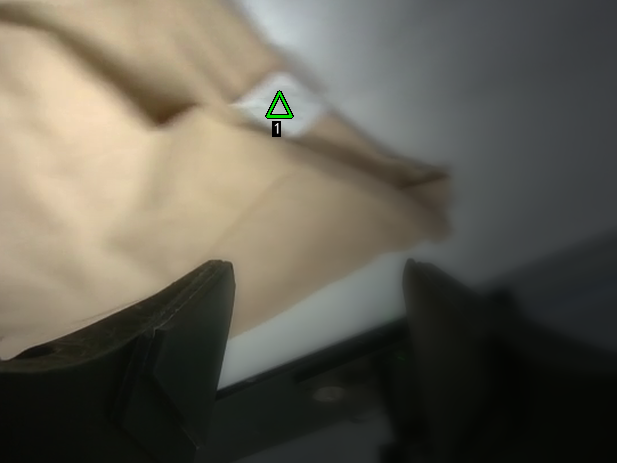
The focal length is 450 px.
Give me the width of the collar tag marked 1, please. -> 3.2 centimeters
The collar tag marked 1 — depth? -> 20.0 centimeters
